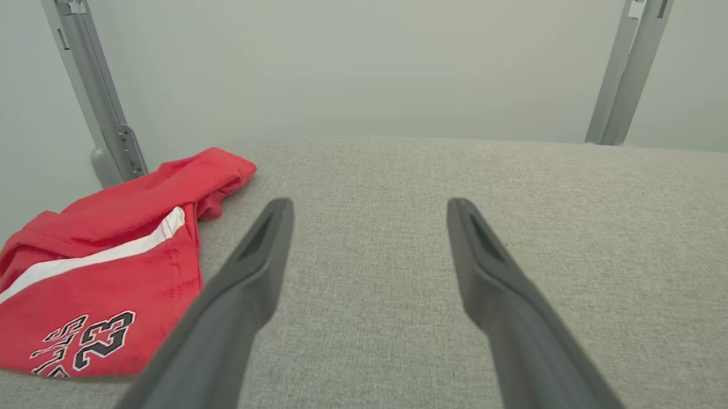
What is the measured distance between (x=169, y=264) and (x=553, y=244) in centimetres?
27.5

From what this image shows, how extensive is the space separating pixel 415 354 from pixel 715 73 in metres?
0.782

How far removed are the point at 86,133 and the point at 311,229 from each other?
2.051ft

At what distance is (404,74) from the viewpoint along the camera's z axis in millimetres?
718

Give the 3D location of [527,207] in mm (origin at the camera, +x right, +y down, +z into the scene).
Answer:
(136, 2, 328)

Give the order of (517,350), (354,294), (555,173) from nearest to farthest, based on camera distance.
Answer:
(517,350) < (354,294) < (555,173)

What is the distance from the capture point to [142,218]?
295mm

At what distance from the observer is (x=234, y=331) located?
69 millimetres

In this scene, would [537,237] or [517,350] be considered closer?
[517,350]

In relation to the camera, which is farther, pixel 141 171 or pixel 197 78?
pixel 141 171

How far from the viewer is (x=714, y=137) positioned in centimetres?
71.1

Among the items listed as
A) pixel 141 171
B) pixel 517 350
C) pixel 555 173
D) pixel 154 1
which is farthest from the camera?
pixel 141 171

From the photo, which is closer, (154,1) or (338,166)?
(338,166)

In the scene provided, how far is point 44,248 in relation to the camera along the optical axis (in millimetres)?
284

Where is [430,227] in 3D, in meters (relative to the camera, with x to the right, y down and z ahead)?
(0.052, 0.018, 0.309)

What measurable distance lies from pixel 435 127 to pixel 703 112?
47.7 centimetres

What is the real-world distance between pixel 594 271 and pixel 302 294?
0.647 feet

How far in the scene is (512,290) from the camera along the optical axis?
0.257 feet

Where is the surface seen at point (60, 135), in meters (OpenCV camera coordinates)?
(-0.520, -0.118, 0.635)

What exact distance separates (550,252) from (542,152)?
182 mm

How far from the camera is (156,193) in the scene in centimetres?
31.7

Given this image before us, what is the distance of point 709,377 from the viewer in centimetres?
20.4

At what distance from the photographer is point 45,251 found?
0.288 m
